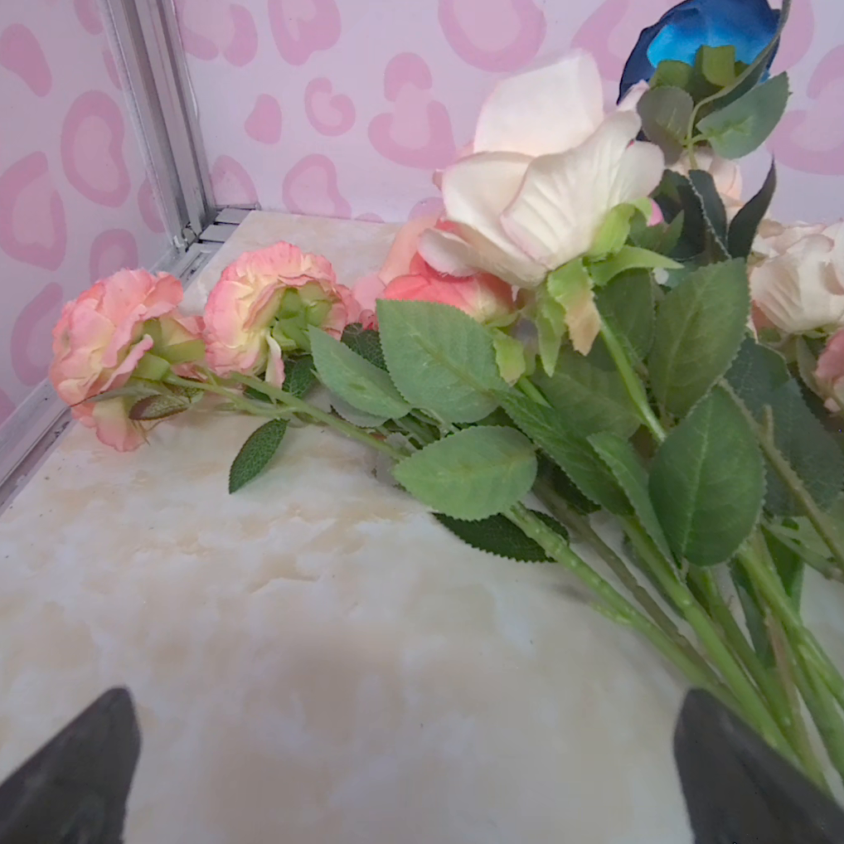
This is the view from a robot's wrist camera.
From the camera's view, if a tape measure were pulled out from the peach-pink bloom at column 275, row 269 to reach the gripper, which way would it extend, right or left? right
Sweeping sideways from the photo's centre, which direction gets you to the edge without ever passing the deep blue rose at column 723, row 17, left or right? left
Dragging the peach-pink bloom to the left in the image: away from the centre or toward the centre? away from the centre
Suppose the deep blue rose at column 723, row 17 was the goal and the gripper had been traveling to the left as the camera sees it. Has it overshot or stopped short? overshot
